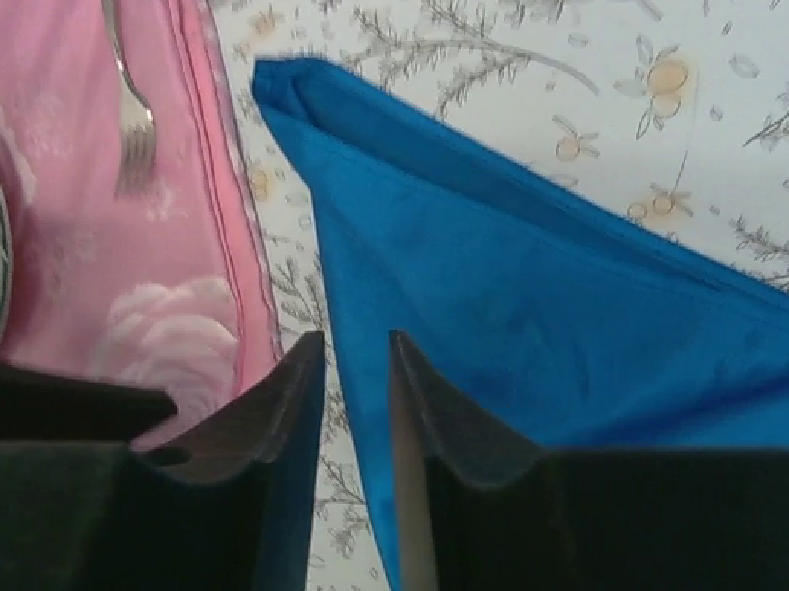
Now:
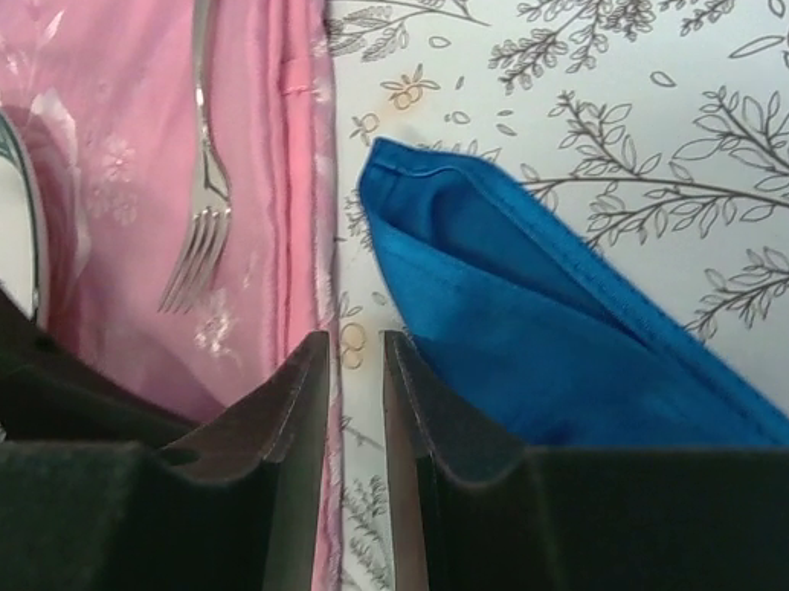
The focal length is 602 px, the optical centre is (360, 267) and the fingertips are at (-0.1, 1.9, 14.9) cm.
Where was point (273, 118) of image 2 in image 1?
[181, 51]
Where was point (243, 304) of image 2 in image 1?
[180, 177]
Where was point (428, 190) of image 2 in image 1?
[289, 80]
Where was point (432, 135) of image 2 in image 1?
[285, 46]
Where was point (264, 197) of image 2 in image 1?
[184, 102]
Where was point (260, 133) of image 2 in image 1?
[173, 62]
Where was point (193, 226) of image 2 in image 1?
[126, 140]
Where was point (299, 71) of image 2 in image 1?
[192, 19]
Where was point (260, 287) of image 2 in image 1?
[191, 162]
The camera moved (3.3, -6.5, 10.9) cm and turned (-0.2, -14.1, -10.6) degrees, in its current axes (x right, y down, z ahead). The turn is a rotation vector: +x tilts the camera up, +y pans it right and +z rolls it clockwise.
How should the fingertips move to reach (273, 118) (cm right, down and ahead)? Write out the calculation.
Match in image 1: (181, 51)
Lens distortion: small
Corrected for the turn = (181, 51) rotated by (0.2, 14.1, 10.6) degrees = (374, 41)
Disparity in x = 374 - 273 = 101 px
Pixels from centre = 374 - 360 = 14 px
Depth = (focal length · move right - pixels from centre · move ahead) / disparity = (602 · 3.3 - 14 · 10.9) / 101 = (1986.6 - 152.6) / 101 = 1834 / 101 = 18.2 cm
Right of the camera = (x - centre x) · depth / focal length = (273 - 360) · 18.2 / 602 = -2.6 cm
Down from the camera = (y - centre y) · depth / focal length = (118 - 267) · 18.2 / 602 = -4.5 cm
Offset = (right, down, depth) - fingertips = (-2.6, -4.5, 18.2) - (-0.1, 1.9, 14.9) = (-2.5, -6.4, 3.3) cm
Would the fingertips close on that exact spot? no
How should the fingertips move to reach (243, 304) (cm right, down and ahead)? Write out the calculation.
Match in image 1: (180, 177)
Lens distortion: small
Corrected for the turn = (180, 177) rotated by (0.2, 14.1, 10.6) degrees = (351, 161)
Disparity in y = 161 - 304 = -143 px
Pixels from centre = 161 - 267 = -106 px
Depth = (focal length · move down - pixels from centre · move ahead) / disparity = (602 · (-6.5) - (-106) · 10.9) / (-143) = (-3913 - (-1155.4)) / (-143) = -2757.6 / (-143) = 19.3 cm
Right of the camera = (x - centre x) · depth / focal length = (243 - 360) · 19.3 / 602 = -3.8 cm
Down from the camera = (y - centre y) · depth / focal length = (304 - 267) · 19.3 / 602 = 1.2 cm
Offset = (right, down, depth) - fingertips = (-3.8, 1.2, 19.3) - (-0.1, 1.9, 14.9) = (-3.7, -0.7, 4.4) cm
Would the fingertips close on that exact spot? no
